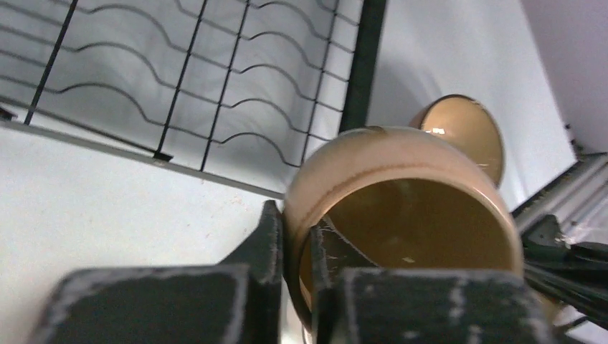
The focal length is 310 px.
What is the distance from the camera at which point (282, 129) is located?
1.010 ft

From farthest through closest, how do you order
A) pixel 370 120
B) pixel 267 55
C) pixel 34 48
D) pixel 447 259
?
pixel 370 120 > pixel 267 55 > pixel 34 48 > pixel 447 259

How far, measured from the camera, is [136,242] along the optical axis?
26.4 centimetres

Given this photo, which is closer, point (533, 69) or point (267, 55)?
point (267, 55)

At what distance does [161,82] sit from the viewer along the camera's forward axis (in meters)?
0.262

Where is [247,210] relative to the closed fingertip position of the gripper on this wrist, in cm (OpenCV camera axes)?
(-5.5, 1.9, 15.5)

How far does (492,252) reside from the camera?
0.125 meters

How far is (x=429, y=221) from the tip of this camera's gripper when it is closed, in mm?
63

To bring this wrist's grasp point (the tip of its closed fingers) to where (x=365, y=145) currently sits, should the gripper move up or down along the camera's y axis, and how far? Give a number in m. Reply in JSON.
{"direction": "up", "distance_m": 0.028}

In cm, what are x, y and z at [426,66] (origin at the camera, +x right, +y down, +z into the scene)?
(16.2, -14.4, 41.4)

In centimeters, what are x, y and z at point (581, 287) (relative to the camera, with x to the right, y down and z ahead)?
(31.4, 13.1, 34.9)

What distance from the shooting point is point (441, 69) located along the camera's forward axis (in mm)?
424

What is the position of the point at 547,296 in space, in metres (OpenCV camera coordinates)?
(0.304, 0.156, 0.384)

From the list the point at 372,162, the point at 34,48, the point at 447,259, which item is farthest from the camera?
the point at 34,48

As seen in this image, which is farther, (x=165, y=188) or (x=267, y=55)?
(x=267, y=55)

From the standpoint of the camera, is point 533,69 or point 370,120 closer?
point 370,120

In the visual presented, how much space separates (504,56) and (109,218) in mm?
572

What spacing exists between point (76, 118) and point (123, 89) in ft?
0.136

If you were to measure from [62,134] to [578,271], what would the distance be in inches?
21.51

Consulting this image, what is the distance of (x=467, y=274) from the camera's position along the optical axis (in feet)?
0.110

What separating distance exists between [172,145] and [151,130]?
0.067 ft

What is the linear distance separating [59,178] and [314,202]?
0.246 meters

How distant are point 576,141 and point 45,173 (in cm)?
81.2

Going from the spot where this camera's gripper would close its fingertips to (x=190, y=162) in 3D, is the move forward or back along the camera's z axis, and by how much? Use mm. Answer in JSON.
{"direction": "forward", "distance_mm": 132}

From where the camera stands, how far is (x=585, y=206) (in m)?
0.531

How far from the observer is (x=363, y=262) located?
0.264ft

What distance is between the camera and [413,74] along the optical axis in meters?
0.403
